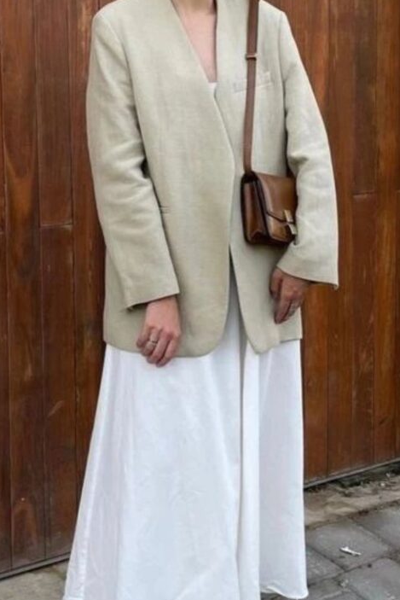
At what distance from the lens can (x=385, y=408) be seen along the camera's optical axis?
4566mm

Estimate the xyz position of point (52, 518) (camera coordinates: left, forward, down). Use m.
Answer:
(0.46, 3.70, 0.69)

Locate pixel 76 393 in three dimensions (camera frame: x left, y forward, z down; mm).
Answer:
(387, 3677, 291)

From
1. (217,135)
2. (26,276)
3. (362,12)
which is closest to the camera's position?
(217,135)

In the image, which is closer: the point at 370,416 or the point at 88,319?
the point at 88,319

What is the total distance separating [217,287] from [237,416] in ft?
1.11

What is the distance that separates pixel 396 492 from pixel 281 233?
6.08ft

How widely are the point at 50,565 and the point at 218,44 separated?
1778 mm

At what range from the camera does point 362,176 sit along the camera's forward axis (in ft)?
14.2

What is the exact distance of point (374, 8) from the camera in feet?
14.0

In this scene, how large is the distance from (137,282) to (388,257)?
1.91m

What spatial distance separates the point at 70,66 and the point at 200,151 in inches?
34.4

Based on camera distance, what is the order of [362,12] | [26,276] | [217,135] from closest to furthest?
[217,135] < [26,276] < [362,12]

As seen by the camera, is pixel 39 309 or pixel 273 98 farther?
pixel 39 309

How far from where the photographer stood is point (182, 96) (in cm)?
276

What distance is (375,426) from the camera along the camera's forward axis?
4.55 m

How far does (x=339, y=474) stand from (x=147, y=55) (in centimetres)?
219

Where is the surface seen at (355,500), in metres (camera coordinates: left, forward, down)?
(-0.57, 4.30, 0.73)

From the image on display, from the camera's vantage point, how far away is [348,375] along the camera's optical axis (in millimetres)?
4410

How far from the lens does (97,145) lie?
2.78 m

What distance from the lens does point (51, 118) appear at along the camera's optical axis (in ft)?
11.4

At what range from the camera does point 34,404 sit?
3.58m

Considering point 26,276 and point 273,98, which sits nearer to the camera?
point 273,98
